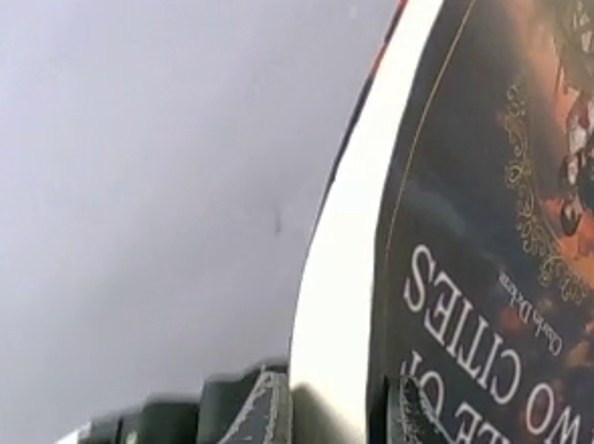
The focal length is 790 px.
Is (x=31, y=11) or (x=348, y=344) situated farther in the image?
(x=31, y=11)

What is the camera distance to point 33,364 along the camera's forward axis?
841 millimetres

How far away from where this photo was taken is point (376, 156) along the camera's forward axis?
0.149 meters

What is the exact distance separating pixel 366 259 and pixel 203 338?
821mm

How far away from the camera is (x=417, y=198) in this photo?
15.3 centimetres

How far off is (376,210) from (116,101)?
71.6 centimetres

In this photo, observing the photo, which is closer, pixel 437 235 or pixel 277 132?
pixel 437 235

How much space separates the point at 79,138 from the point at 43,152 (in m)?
0.038

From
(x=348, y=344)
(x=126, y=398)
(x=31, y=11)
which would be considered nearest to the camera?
(x=348, y=344)

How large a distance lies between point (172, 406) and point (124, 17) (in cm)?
46.2

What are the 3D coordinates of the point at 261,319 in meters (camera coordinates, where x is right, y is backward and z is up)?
(-0.042, -0.977, -0.121)

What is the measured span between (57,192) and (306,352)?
71.6cm

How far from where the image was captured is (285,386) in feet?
0.440

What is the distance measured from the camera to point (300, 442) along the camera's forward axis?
0.346 feet

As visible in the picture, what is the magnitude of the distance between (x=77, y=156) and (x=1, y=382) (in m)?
0.246

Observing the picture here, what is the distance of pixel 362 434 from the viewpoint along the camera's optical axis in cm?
12.6

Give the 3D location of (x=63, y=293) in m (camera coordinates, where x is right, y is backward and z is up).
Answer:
(-0.240, -0.840, -0.076)

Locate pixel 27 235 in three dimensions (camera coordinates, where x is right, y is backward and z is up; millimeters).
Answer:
(-265, -807, -14)

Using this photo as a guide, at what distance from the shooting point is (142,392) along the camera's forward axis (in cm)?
91.7

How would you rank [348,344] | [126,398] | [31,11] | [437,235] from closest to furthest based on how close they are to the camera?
1. [348,344]
2. [437,235]
3. [31,11]
4. [126,398]

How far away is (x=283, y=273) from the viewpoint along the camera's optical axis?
3.210ft

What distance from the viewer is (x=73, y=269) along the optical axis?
33.06 inches
